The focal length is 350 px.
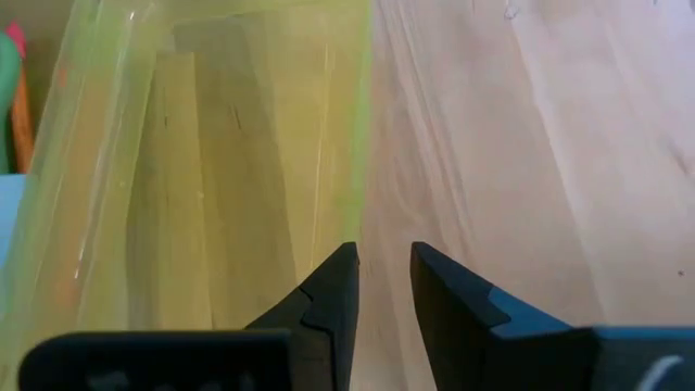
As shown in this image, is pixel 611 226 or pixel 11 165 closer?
pixel 611 226

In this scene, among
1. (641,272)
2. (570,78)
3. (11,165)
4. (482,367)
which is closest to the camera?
(482,367)

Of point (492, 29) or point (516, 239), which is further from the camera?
point (492, 29)

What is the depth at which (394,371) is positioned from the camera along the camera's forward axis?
156 millimetres

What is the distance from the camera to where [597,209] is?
6.28 inches

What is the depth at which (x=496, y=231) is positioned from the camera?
0.536 ft

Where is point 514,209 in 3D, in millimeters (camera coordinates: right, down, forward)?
(75, 6, 164)

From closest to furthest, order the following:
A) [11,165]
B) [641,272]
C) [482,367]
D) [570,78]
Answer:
1. [482,367]
2. [641,272]
3. [570,78]
4. [11,165]

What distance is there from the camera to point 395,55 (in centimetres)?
18.9

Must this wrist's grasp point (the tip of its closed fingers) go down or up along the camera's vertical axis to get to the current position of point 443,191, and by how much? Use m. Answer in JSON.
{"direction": "up", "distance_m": 0.021}

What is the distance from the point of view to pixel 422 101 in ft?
0.596

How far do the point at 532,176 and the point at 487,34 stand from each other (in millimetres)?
80

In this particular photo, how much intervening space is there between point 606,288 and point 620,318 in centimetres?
1.3

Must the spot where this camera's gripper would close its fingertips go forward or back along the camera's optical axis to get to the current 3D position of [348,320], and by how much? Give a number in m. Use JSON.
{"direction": "back", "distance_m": 0.031}

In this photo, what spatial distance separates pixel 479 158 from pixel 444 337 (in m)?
0.116

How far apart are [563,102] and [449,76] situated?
0.188ft

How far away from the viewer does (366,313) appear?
0.535ft

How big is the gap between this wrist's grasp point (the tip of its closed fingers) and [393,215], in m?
0.063

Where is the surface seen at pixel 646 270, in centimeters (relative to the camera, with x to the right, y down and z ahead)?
(12.8, 3.3, 15.1)

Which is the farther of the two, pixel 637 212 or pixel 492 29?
pixel 492 29

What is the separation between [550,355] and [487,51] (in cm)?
17.6

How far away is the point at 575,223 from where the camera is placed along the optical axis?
0.523 feet

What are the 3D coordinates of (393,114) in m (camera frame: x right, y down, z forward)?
(0.021, -0.042, 0.182)

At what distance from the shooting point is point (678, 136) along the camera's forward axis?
6.36 inches

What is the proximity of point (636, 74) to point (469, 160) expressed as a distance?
0.303ft

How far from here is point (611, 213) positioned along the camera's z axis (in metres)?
0.158

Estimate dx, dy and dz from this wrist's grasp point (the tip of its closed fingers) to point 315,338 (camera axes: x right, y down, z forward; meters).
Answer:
(-0.016, 0.002, -0.060)
